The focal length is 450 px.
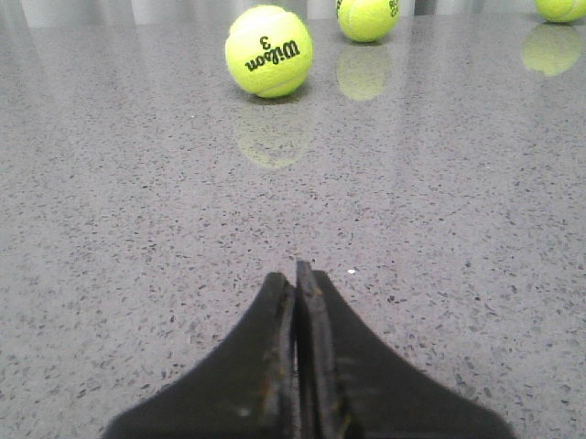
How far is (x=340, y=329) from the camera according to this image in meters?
0.084

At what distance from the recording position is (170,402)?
0.202ft

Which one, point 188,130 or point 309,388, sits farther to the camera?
point 188,130

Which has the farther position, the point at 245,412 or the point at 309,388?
the point at 309,388

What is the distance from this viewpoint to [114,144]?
1.006 ft

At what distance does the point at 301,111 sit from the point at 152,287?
0.646 ft

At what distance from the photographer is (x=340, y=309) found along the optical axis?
0.302ft

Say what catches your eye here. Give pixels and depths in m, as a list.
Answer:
- Wilson ball (268, 50): 0.329 m

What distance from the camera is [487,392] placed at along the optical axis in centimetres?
14.6

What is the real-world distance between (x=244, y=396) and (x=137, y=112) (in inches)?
12.76

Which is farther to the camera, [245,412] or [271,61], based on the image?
[271,61]

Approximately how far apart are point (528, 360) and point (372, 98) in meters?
0.249

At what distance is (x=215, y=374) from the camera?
70mm

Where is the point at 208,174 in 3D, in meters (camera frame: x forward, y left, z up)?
(0.269, 0.051, 0.015)

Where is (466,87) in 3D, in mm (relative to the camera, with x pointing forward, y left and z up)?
(374, -143, 93)

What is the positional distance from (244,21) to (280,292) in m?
0.283

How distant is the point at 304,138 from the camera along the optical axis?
305 millimetres

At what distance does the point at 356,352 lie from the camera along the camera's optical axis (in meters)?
0.076
